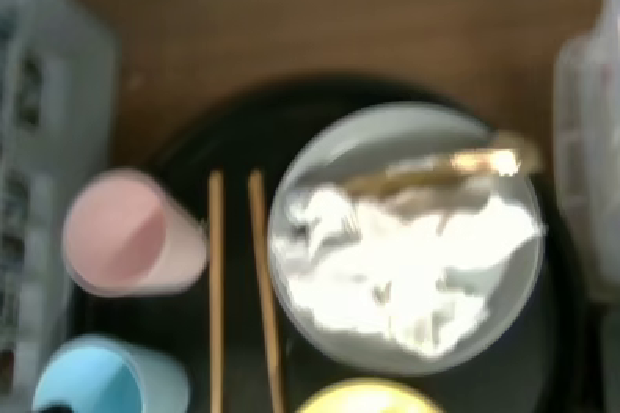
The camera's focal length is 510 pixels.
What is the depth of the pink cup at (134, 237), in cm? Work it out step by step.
Real size ≈ 8.0 cm
Edges: (134, 170), (134, 294)
Size in pixels = 294 - 170 = 124 px
Distance = focal length × real size / size in pixels = 510 × 8.0 / 124 = 32.9 cm
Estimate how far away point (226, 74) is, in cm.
43.8
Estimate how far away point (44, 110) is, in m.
0.383
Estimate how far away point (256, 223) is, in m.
0.395
